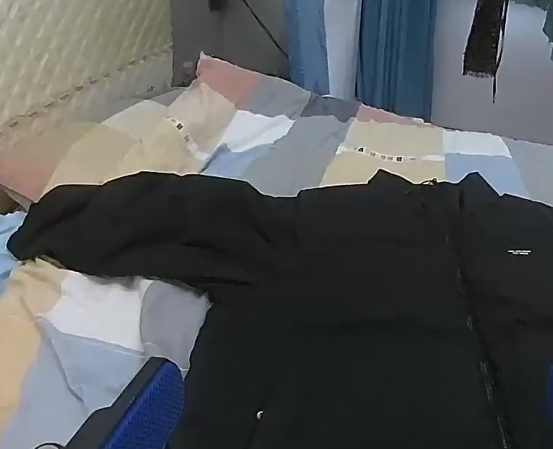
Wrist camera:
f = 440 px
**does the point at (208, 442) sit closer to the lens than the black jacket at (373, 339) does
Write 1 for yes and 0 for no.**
1

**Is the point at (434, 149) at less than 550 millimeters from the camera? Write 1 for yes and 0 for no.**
0

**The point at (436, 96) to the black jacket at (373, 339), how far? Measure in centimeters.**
~225.7 centimeters

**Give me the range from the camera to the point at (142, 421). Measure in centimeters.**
Roughly 9.1 centimeters.

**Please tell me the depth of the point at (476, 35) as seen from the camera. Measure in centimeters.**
The depth is 143.4 centimeters.

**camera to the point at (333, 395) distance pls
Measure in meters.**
Roughly 0.387 meters.

